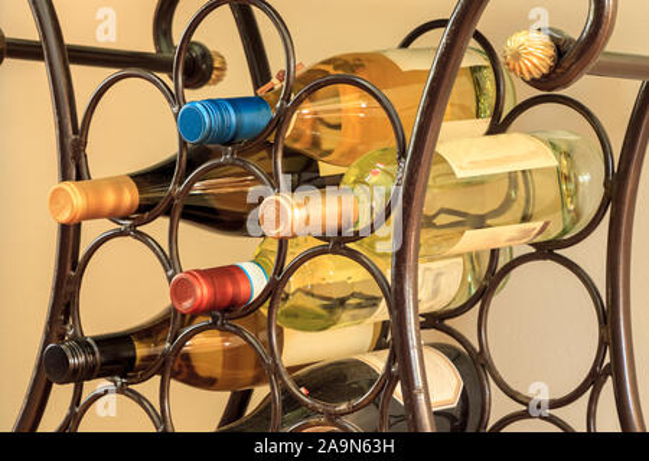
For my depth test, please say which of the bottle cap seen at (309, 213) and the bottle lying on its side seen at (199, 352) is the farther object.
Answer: The bottle lying on its side.
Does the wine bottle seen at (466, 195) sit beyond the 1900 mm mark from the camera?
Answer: No.
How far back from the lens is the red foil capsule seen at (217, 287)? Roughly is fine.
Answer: About 86 cm.
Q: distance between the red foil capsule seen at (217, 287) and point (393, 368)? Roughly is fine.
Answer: About 13 cm.
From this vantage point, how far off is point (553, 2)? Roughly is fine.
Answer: About 110 cm.
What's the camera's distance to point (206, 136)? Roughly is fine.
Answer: About 86 cm.
